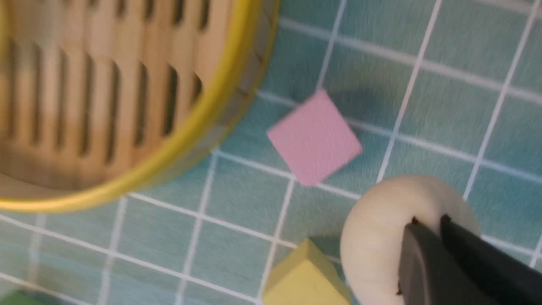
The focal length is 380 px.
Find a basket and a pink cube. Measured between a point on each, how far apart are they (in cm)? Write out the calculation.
Basket: at (132, 73), depth ≈ 19.9 cm
Pink cube: at (313, 139), depth ≈ 18.7 cm
Offset across the image ≈ 9.8 cm
Depth offset = 19.9 - 18.7 = 1.2 cm
Distance = sqrt(offset across the image^2 + depth offset^2) = sqrt(9.8^2 + 1.2^2) = 9.9 cm
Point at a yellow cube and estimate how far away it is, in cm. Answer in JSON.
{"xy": [305, 283], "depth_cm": 19.6}
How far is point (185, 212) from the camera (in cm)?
23.6
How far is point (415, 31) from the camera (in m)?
0.21
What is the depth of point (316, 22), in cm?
21.4
